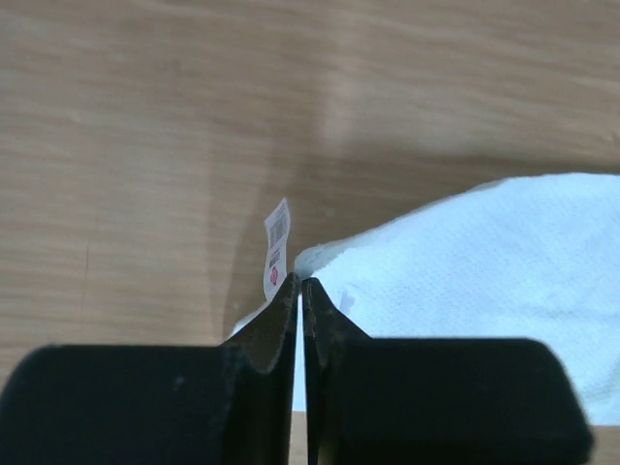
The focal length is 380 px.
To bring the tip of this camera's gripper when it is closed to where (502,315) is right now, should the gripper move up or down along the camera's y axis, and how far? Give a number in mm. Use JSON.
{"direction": "down", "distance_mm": 42}

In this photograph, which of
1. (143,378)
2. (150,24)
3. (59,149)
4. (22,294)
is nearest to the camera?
(143,378)

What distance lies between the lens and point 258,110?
22.3 cm

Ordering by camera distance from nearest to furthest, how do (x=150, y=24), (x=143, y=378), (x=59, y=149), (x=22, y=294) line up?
(x=143, y=378)
(x=150, y=24)
(x=59, y=149)
(x=22, y=294)

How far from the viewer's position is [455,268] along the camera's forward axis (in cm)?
26.8

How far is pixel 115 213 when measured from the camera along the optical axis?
9.58 inches

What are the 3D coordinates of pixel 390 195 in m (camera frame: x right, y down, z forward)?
(0.052, -0.026, 0.249)

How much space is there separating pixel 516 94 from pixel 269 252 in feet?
0.60

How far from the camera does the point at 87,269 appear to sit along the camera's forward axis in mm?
258

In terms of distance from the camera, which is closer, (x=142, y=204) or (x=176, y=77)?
(x=176, y=77)

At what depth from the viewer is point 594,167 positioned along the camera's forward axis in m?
0.25

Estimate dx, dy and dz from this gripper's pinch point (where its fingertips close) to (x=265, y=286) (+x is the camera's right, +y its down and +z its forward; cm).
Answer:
(-2.9, 1.8, 12.2)

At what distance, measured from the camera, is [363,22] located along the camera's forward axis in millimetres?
208

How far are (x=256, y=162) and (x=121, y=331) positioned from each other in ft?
0.54

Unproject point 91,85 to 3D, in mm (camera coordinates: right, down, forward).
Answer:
(-124, -84, 212)

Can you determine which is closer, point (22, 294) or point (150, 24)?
point (150, 24)

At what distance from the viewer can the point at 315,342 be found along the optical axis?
0.08 metres

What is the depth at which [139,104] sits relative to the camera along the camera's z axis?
21.8cm

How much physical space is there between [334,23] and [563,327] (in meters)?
0.28

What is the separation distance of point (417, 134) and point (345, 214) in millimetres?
67

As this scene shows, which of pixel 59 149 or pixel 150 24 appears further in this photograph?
pixel 59 149

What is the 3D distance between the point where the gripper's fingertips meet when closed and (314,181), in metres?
0.11

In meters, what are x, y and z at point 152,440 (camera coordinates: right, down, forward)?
(-0.012, 0.016, 0.029)

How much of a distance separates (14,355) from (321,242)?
24.6cm

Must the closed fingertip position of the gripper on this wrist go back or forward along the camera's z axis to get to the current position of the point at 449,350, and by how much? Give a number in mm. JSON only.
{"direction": "back", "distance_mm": 115}

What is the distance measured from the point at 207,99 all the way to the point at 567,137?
0.23 metres

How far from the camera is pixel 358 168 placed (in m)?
0.24
